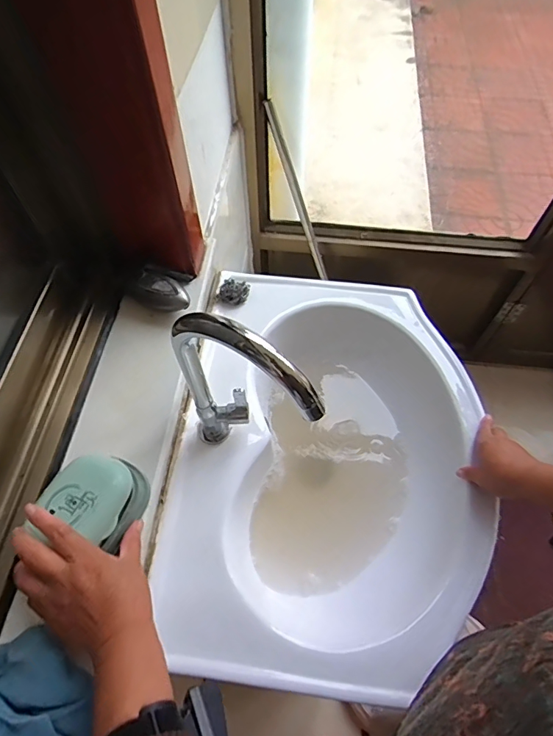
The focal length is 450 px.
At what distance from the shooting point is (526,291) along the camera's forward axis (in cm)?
123.1

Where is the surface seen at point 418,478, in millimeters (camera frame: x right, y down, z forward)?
(228, 178, 717)

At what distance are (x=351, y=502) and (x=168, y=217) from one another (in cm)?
51.9

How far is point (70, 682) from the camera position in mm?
409

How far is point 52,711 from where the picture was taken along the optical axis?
1.292 ft

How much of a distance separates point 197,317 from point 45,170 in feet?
0.97

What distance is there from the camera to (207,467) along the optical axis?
0.62 m

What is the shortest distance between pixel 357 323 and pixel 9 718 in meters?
0.67

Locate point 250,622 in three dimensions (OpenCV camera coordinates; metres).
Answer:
(-0.031, 0.307, 0.537)

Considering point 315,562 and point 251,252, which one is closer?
point 315,562

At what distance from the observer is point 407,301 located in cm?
77.1

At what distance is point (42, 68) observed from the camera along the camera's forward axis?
0.43m

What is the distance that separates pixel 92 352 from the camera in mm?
612

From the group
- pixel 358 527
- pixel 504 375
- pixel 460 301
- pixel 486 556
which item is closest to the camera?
pixel 486 556

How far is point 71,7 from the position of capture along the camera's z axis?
386 mm

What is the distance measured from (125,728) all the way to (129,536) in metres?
0.17

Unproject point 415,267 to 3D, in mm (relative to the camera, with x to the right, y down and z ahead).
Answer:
(377, -275, 1214)

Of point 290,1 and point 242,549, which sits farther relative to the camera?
point 290,1

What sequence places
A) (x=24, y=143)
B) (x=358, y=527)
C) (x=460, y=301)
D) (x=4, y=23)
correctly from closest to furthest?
(x=4, y=23), (x=24, y=143), (x=358, y=527), (x=460, y=301)

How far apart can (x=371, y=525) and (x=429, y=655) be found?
0.686 feet

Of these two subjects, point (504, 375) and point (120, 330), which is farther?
point (504, 375)

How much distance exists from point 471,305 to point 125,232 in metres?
1.03

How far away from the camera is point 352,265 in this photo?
1.24 m
